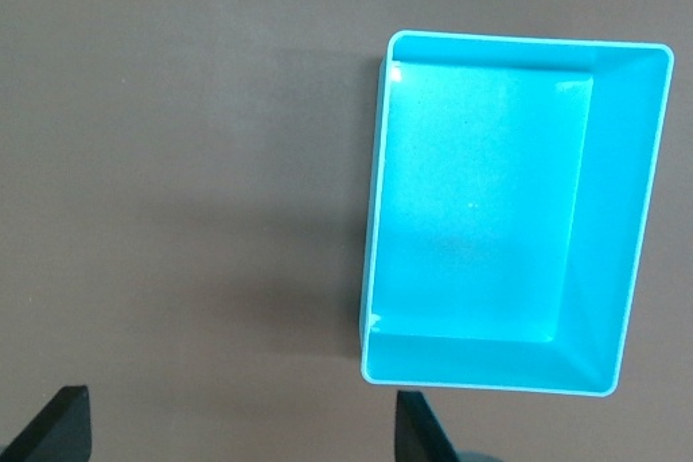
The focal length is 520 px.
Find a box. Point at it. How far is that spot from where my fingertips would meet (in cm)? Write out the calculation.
Where the fingertips would meet: at (247, 403), depth ≈ 16.4 cm
Box: at (627, 226), depth ≈ 47.4 cm
Forward = object depth − fingertip depth = 47.4 − 16.4 = 31.0 cm
Right of the fingertips ≈ 32.8 cm
Down from the fingertips ≈ -4.7 cm
Total distance = √(forward² + right² + down²) = √(31.0² + 32.8² + (-4.7)²) = 45.4 cm
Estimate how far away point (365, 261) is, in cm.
55.1
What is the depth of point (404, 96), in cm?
54.1
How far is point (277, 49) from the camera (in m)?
0.539
